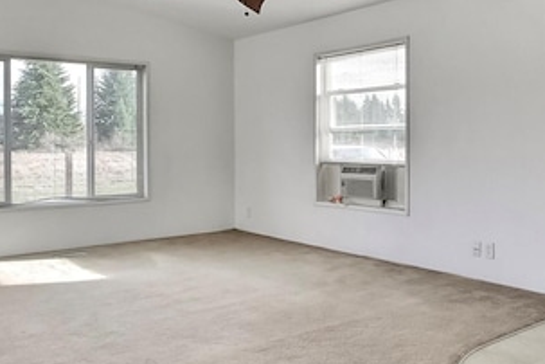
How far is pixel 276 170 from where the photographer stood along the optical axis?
6.70m

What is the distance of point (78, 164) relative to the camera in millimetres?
6287

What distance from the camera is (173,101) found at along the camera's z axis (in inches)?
267

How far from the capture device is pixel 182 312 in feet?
13.0

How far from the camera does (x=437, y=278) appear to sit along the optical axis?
15.7 ft

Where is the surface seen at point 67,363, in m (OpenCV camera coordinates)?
(-1.04, 0.91, 3.12)

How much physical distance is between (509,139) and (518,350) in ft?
5.74

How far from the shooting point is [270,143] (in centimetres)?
675

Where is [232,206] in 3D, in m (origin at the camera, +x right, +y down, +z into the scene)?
(-0.48, 0.28, 7.36)

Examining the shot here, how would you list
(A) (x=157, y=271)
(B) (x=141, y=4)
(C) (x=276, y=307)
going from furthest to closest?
(B) (x=141, y=4) > (A) (x=157, y=271) > (C) (x=276, y=307)

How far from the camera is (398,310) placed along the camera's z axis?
3.94 metres

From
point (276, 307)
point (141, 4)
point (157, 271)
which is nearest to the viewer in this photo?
point (276, 307)

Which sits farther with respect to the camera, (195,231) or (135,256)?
(195,231)

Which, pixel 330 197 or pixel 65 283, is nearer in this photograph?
pixel 65 283

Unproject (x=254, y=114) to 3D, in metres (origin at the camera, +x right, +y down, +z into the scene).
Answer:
(-0.21, -0.80, 6.96)

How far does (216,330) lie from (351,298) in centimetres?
111

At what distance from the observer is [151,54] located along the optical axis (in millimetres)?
6570

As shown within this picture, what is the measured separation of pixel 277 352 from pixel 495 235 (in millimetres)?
2190

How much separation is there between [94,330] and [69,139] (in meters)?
3.08

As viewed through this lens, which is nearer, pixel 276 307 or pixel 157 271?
pixel 276 307

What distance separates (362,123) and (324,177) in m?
0.79

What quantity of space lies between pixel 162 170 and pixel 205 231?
3.03 feet

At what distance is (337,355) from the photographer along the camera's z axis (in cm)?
317
